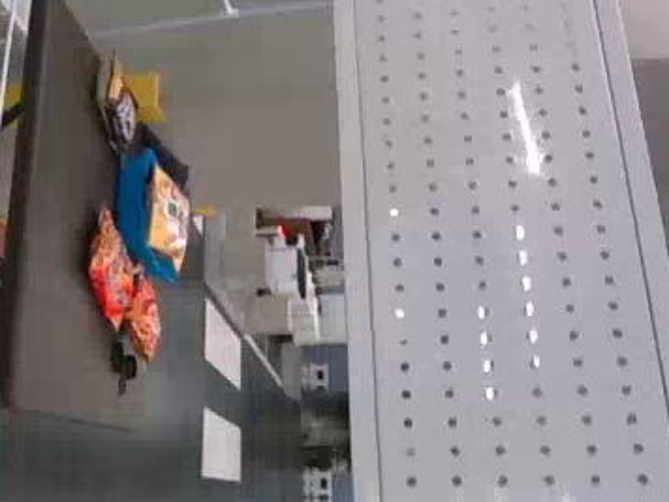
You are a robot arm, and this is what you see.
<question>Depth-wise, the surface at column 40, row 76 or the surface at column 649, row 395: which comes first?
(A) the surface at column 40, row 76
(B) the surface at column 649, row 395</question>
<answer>(B) the surface at column 649, row 395</answer>
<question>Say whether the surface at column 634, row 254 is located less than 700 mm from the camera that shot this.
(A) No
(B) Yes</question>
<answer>(B) Yes</answer>
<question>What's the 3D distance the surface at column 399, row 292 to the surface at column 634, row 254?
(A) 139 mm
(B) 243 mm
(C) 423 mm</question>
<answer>(A) 139 mm</answer>
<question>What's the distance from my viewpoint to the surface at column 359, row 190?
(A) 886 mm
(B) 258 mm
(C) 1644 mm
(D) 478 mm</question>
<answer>(D) 478 mm</answer>
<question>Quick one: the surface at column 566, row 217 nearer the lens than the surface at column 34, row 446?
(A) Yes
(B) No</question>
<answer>(A) Yes</answer>
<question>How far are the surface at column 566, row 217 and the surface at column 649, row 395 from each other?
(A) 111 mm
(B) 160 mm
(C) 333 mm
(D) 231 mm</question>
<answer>(A) 111 mm</answer>
